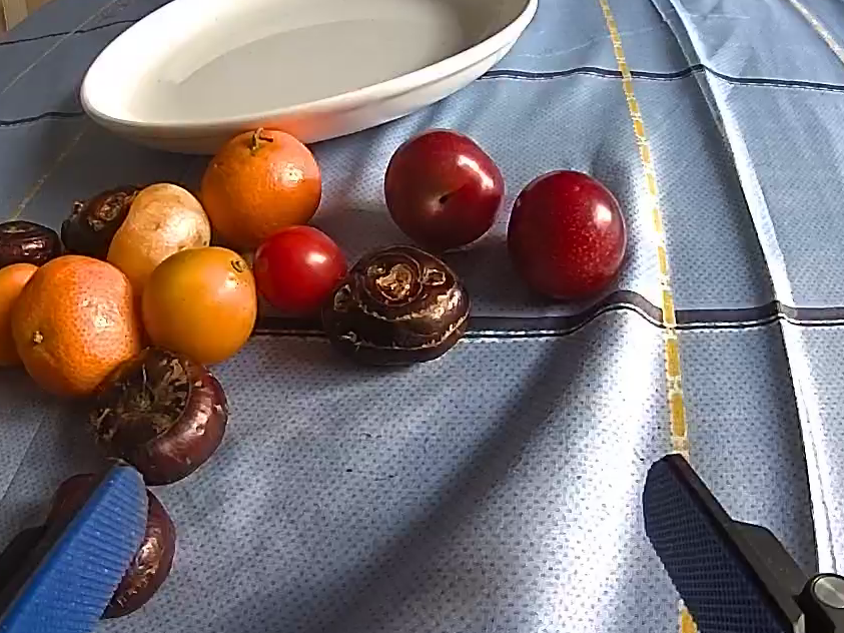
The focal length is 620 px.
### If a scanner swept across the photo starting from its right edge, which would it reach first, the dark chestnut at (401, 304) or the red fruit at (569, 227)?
the red fruit

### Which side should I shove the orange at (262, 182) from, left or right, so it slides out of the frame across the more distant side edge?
left

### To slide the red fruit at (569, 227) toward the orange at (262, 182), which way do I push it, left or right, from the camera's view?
left

